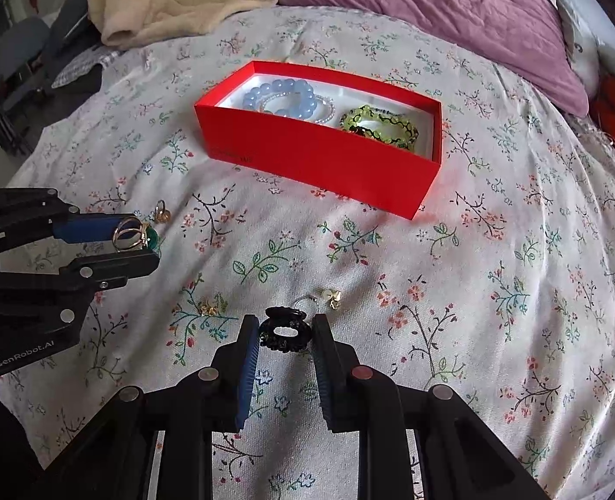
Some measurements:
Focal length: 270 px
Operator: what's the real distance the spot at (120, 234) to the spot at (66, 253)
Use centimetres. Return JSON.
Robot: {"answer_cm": 9}
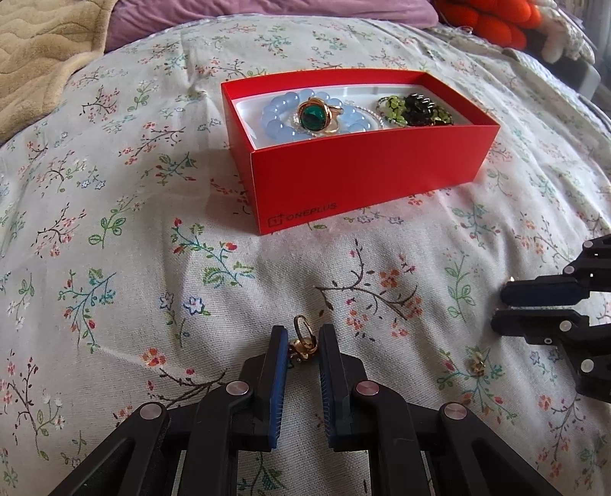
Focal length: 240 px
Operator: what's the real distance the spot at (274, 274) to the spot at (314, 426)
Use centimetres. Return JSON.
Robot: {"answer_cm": 8}
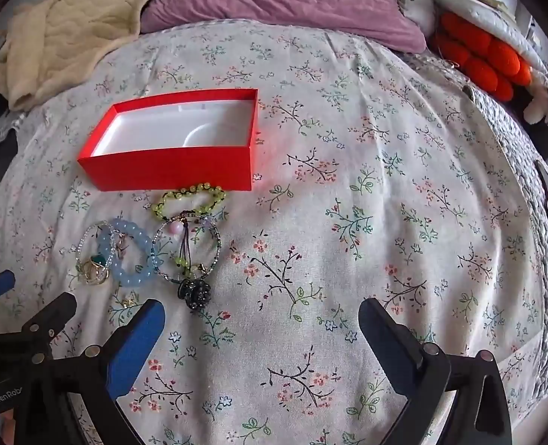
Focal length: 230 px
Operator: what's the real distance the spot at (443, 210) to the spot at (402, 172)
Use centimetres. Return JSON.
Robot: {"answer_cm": 7}
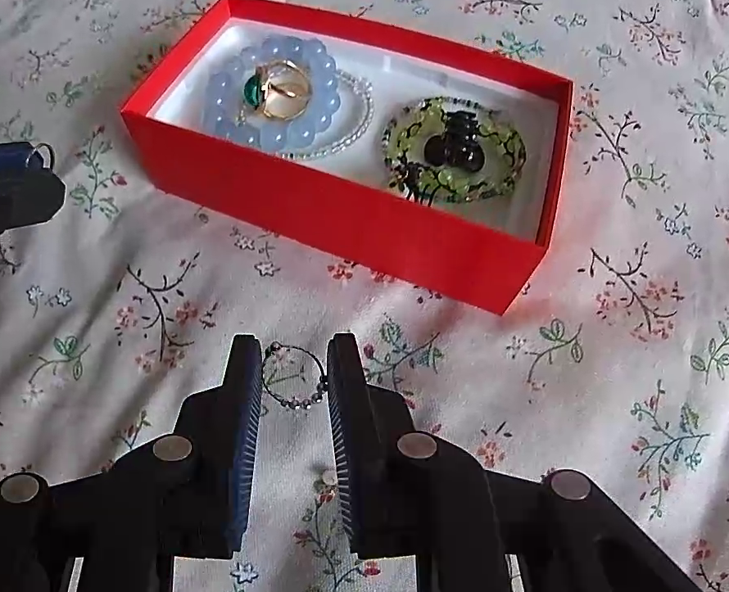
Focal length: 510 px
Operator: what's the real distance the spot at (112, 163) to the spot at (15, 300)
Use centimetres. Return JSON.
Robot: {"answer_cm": 9}
